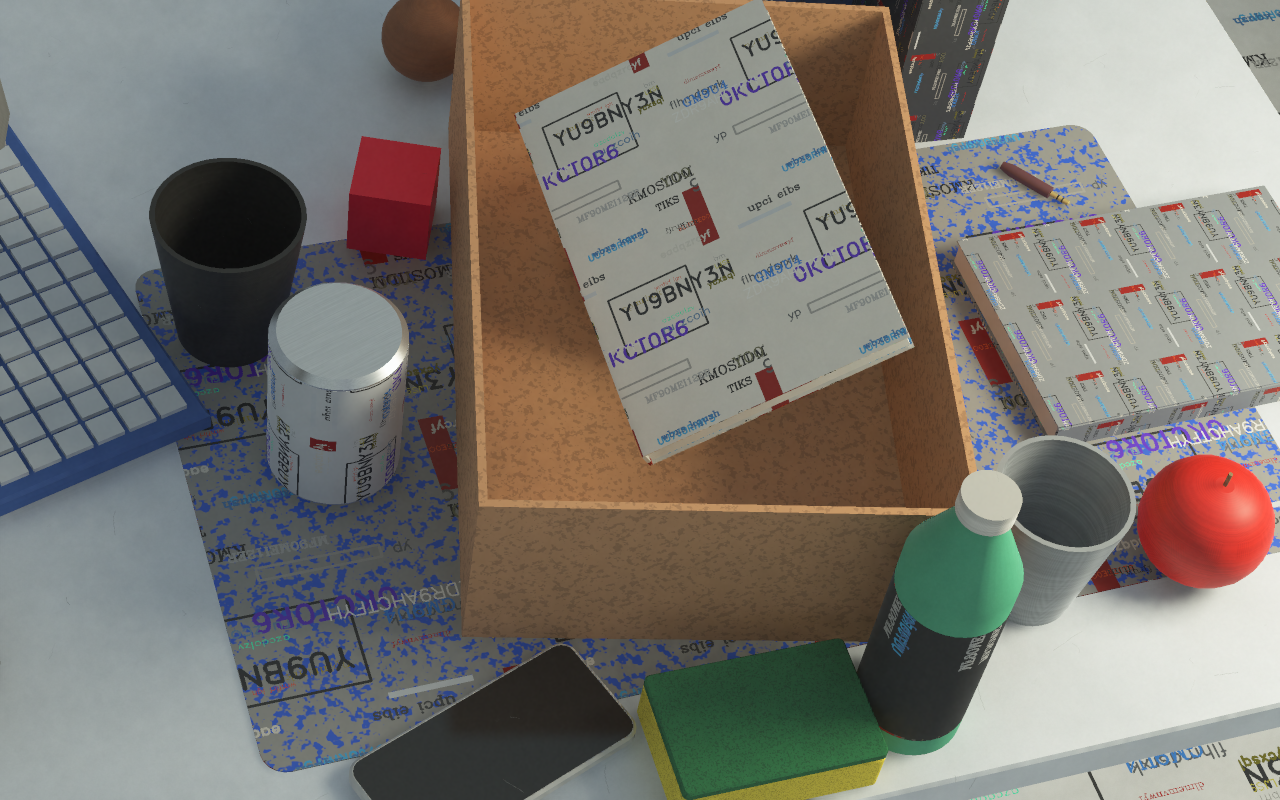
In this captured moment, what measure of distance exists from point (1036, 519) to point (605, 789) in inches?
11.69

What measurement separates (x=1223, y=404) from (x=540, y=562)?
0.461 m

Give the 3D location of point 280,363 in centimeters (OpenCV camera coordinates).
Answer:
(-18.7, -1.9, 126.0)

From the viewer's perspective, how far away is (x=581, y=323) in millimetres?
1440

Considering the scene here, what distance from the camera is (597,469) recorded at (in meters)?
1.374

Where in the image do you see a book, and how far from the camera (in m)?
[710, 233], 1.311 m

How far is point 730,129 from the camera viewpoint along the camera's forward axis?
1328 mm

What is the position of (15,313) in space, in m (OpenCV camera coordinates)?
(-0.354, -0.049, 1.372)

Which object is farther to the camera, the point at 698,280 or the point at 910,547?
the point at 698,280

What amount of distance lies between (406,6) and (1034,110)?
0.423m

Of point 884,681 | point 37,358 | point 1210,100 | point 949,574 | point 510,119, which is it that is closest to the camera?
point 949,574

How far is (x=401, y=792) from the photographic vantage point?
4.019ft

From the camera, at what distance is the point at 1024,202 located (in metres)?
1.555

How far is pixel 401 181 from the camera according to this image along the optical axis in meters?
1.431

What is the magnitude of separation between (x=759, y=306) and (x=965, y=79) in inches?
12.88

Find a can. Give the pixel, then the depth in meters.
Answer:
(335, 392), 1.256 meters

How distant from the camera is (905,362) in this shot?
1393 mm

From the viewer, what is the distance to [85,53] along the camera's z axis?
5.022 ft

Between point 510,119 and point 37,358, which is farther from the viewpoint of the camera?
point 510,119
